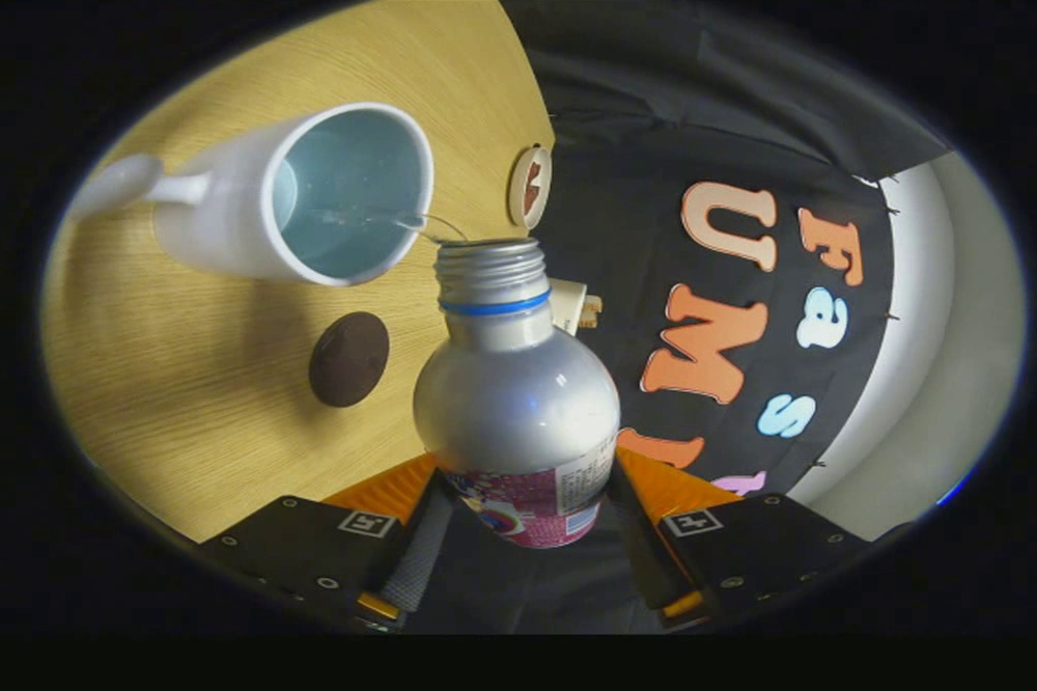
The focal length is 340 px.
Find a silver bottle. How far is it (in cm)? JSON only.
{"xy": [513, 401], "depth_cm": 8.9}
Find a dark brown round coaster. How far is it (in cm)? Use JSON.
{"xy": [348, 358], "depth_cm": 27.4}
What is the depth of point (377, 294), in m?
0.302
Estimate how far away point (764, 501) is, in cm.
6.7
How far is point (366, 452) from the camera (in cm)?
35.9
